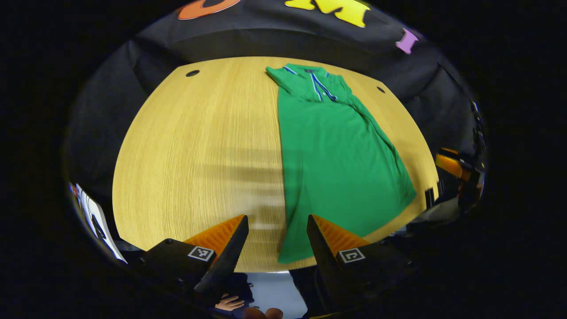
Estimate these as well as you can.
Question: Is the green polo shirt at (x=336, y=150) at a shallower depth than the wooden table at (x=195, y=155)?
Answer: no

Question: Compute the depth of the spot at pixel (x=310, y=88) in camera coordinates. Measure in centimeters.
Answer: 33.3 cm

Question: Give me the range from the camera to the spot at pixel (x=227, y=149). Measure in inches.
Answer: 8.8 in

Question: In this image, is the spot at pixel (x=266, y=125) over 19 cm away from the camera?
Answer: yes

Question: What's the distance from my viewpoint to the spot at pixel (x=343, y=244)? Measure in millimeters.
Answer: 82 mm

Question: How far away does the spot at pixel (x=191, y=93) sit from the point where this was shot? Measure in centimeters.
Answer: 28.7 cm

